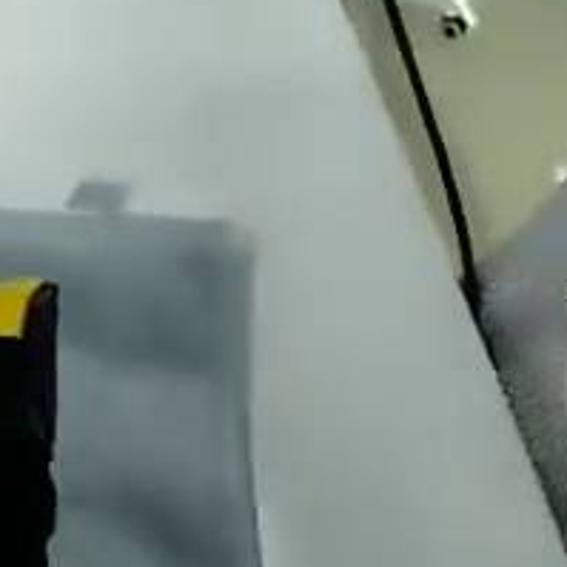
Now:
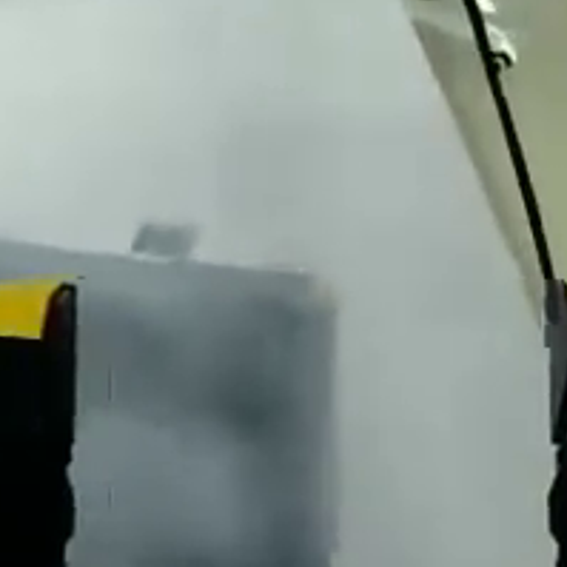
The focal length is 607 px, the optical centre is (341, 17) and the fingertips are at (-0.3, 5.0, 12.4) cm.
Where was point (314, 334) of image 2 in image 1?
[235, 277]
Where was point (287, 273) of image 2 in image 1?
[211, 221]
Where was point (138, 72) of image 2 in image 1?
[75, 44]
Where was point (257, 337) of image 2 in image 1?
[182, 282]
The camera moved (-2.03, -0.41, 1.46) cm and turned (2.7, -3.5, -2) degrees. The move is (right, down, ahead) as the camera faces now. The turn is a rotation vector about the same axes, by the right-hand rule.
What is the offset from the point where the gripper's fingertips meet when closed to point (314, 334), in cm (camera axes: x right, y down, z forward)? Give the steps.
In image 1: (235, 277)
Lens distortion: too large to triangulate
Estimated depth: about 18.6 cm
Right of the camera: about -0.9 cm
Down from the camera: about 10.8 cm
From the fingertips = (right, down, depth) - fingertips = (-0.9, 10.8, 18.6) - (-0.3, 5.0, 12.4) = (-0.6, 5.8, 6.2) cm
Between the fingers? no
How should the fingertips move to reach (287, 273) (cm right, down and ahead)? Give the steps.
In image 1: (211, 221)
Lens distortion: too large to triangulate
Estimated depth: about 20.6 cm
Right of the camera: about -2.0 cm
Down from the camera: about 9.3 cm
From the fingertips = (right, down, depth) - fingertips = (-2.0, 9.3, 20.6) - (-0.3, 5.0, 12.4) = (-1.7, 4.3, 8.2) cm
Between the fingers? no
